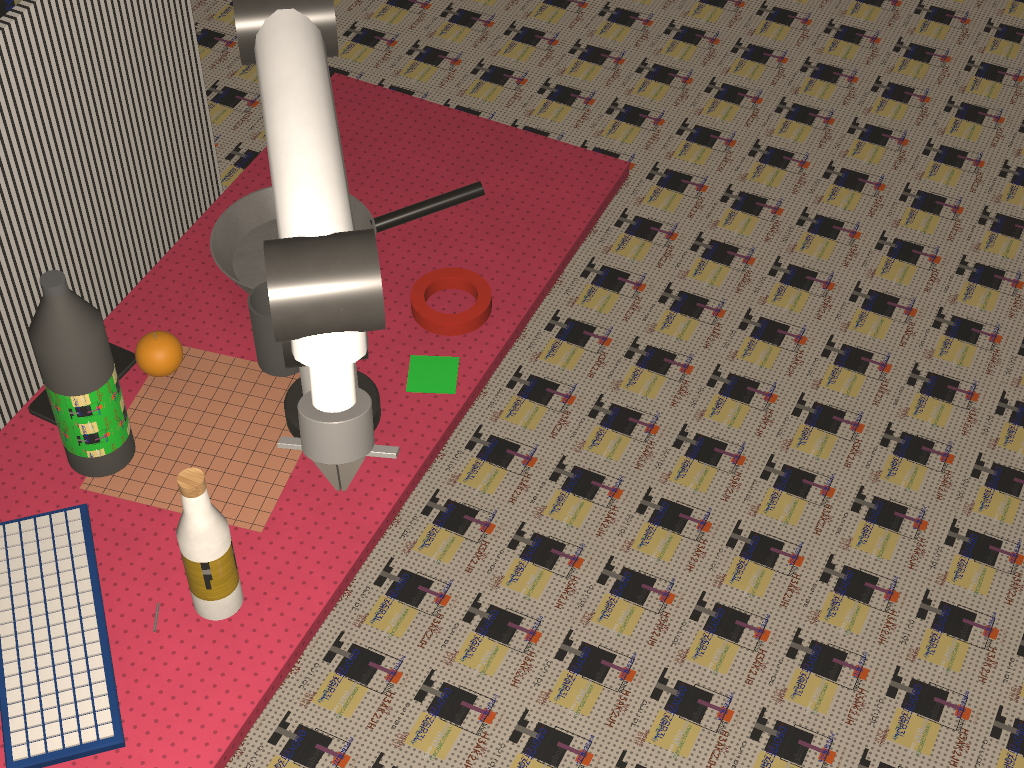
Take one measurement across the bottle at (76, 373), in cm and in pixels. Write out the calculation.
Real size: about 8.6 cm
Opposite edges: (44, 383), (113, 363)
Apparent size = sqrt((113 - 44)^2 + (383 - 363)^2) = 72 px
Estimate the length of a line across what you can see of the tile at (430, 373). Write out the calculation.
Real size: about 6.8 cm
Opposite edges: (408, 373), (457, 375)
Apparent size = sqrt((457 - 408)^2 + (375 - 373)^2) = 49 px
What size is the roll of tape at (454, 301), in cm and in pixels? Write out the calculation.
Real size: about 11.3 cm
Opposite edges: (411, 301), (491, 301)
Apparent size = 491 - 411 = 80 px
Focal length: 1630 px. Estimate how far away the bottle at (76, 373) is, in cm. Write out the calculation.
Depth = focal length * real size / apparent size = 1630 * 8.6 / 72 = 194.7 cm
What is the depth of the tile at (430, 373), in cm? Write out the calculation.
Depth = focal length * real size / apparent size = 1630 * 6.8 / 49 = 226.2 cm
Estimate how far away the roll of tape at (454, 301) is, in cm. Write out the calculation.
Depth = focal length * real size / apparent size = 1630 * 11.3 / 80 = 230.2 cm
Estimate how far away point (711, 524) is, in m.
3.077
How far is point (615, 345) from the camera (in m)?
3.398
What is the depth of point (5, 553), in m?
2.004
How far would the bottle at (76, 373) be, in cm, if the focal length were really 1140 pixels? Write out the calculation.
Depth = focal length * real size / apparent size = 1140 * 8.6 / 72 = 136.2 cm
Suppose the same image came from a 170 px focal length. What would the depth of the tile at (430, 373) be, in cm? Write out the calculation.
Depth = focal length * real size / apparent size = 170 * 6.8 / 49 = 23.6 cm
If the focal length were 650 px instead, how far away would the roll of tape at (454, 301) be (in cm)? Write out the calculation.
Depth = focal length * real size / apparent size = 650 * 11.3 / 80 = 91.8 cm
